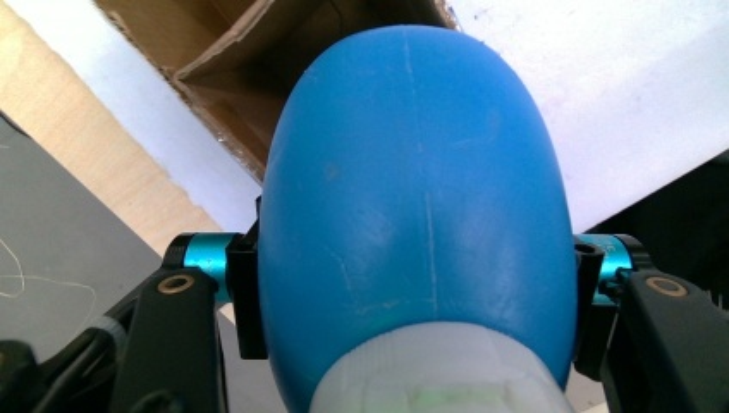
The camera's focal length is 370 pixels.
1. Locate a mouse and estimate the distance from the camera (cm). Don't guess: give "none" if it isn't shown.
none
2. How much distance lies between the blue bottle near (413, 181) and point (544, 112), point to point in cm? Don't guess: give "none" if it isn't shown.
29
